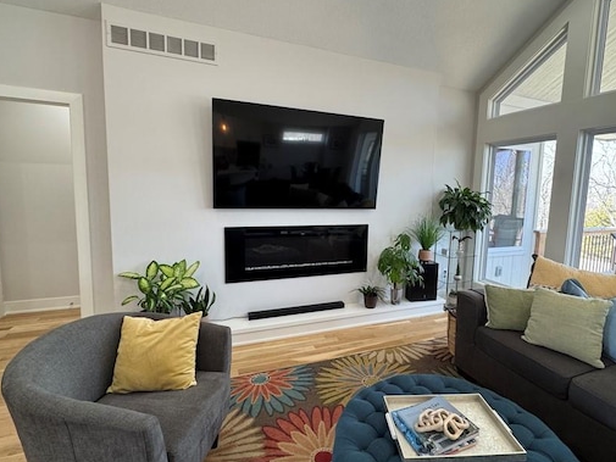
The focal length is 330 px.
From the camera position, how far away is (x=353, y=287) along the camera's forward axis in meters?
3.81

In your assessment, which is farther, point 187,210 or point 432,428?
point 187,210

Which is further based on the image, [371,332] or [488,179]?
[488,179]

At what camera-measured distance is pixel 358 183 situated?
11.8 feet

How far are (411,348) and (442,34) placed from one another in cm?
320

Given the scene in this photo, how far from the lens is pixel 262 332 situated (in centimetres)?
326

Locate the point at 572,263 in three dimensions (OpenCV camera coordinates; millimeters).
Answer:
(2719, 336, 3127)

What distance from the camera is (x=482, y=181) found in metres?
4.23

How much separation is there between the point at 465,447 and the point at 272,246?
252cm

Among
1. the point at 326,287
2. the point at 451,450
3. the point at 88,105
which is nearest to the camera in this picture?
the point at 451,450

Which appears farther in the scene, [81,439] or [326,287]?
[326,287]

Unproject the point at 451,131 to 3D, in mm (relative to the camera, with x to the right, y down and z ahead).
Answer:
(1951, -1353, 4213)

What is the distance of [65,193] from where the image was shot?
3.98 m

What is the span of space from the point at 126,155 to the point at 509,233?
4.45 meters

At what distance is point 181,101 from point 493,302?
3075 mm

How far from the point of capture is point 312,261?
363 centimetres

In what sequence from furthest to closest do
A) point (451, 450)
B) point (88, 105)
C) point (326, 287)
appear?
point (326, 287), point (88, 105), point (451, 450)

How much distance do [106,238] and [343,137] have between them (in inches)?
96.6

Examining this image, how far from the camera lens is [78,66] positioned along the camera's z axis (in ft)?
9.76

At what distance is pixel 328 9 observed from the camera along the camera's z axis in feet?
9.62

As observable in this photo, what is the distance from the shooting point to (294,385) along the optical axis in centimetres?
250

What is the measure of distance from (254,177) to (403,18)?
83.4 inches

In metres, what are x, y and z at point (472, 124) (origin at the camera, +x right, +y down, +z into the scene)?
(2.28, -1.47, 4.28)
